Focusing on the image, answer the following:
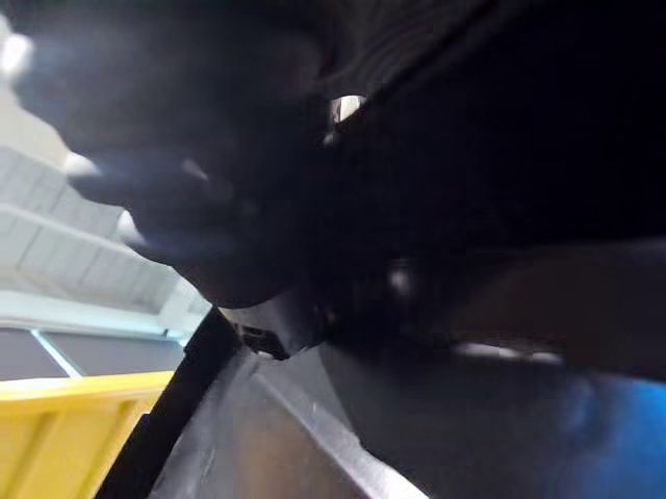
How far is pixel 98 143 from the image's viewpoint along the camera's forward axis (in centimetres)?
5.3

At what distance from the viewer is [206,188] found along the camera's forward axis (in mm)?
62

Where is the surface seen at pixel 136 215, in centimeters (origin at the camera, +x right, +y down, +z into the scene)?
(-3.7, -0.9, 6.3)

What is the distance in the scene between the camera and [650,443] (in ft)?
0.227

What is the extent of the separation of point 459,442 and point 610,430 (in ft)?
0.123

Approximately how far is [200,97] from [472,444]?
0.372 feet

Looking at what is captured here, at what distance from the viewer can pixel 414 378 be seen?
0.113 metres

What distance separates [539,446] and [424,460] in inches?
1.32

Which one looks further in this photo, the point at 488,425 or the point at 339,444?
the point at 339,444

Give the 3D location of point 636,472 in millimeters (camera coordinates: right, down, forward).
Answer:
(69, 47, 68)

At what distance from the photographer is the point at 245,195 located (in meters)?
0.063

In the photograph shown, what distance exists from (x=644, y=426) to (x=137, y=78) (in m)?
0.123

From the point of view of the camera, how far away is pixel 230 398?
188 mm

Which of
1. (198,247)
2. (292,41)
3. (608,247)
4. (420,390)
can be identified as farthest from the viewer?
(420,390)

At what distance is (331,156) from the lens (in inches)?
2.55

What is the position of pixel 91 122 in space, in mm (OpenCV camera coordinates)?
(-37, -22, 50)

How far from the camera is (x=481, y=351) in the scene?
0.334 ft

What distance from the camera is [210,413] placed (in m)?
0.195

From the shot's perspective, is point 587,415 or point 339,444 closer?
point 587,415

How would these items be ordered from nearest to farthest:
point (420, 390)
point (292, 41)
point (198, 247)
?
point (292, 41)
point (198, 247)
point (420, 390)

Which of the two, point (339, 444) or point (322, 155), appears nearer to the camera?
point (322, 155)

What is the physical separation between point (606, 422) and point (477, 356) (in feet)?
0.110
